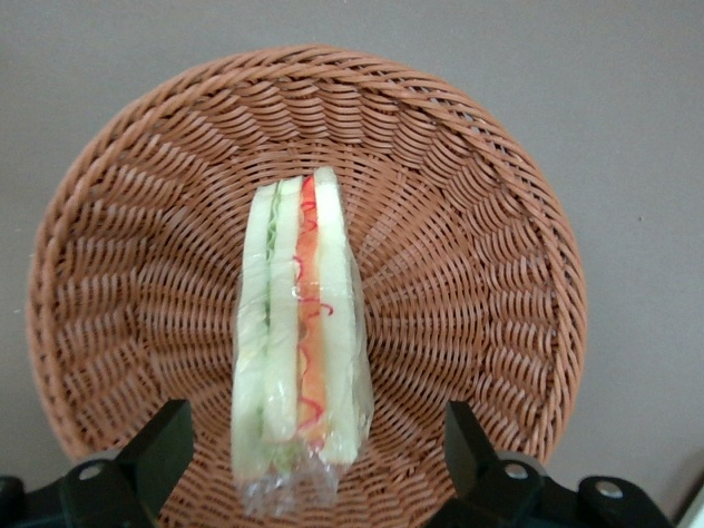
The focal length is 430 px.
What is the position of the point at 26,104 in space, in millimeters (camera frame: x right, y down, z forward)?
(-197, -97, 263)

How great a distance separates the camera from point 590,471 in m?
0.297

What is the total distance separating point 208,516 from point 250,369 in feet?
0.488

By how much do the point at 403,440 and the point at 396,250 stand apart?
0.124 m

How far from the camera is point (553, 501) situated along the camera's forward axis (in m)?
0.099

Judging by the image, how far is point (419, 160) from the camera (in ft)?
0.808

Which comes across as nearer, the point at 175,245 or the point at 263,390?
the point at 263,390

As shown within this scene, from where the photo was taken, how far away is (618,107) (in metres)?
0.264

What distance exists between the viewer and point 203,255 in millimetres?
263

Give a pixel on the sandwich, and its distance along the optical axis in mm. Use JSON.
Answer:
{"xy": [296, 342], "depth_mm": 169}

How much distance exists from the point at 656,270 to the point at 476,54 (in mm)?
180

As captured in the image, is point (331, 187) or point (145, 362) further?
point (145, 362)

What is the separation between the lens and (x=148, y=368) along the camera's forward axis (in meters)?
0.273

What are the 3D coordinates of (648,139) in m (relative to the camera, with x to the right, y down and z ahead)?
(0.184, -0.077, 0.267)

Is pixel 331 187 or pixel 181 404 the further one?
pixel 331 187

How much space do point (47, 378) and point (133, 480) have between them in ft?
0.526

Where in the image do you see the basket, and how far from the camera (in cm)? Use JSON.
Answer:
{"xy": [473, 275], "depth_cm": 26.5}

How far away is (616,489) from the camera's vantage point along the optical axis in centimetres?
9.3

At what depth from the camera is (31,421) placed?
0.291 metres
